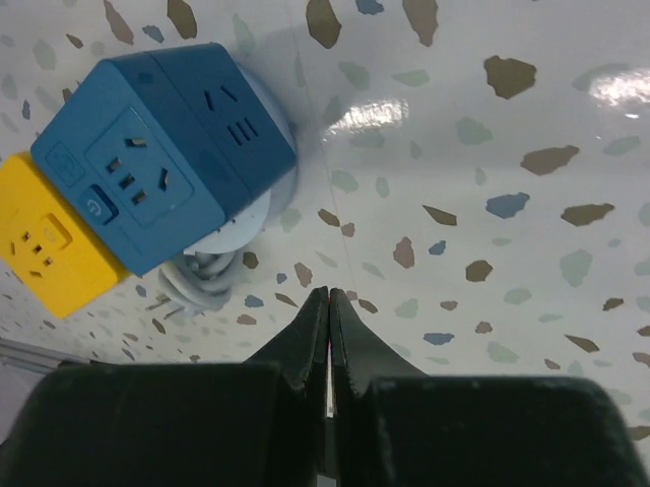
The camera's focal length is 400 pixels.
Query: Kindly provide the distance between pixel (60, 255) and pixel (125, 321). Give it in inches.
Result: 10.5 inches.
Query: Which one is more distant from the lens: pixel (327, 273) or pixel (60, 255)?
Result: Pixel (327, 273).
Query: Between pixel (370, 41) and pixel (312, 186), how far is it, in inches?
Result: 3.1 inches.
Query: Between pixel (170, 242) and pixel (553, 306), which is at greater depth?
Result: Pixel (553, 306).
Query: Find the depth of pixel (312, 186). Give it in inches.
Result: 8.5 inches.
